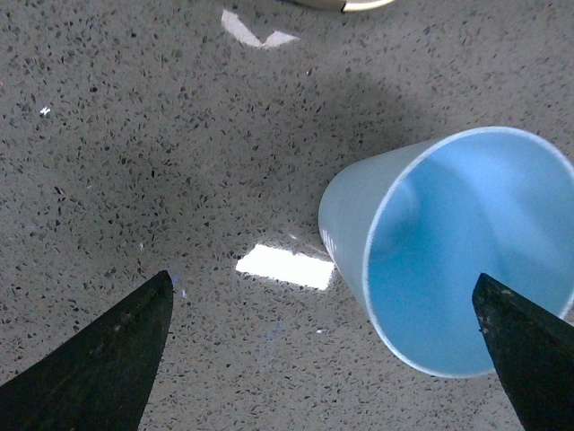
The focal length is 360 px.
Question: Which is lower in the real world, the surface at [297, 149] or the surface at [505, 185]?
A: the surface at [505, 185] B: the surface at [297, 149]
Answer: B: the surface at [297, 149]

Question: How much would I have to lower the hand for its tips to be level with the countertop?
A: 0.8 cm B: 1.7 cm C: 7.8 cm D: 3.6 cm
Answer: C: 7.8 cm

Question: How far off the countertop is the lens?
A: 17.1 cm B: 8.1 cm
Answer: A: 17.1 cm

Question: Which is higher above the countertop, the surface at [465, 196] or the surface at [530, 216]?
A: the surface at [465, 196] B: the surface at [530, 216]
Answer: B: the surface at [530, 216]

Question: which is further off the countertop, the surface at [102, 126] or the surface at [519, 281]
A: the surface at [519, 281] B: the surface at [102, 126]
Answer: A: the surface at [519, 281]

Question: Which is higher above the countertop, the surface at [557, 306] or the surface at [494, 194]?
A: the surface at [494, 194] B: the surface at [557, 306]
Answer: B: the surface at [557, 306]

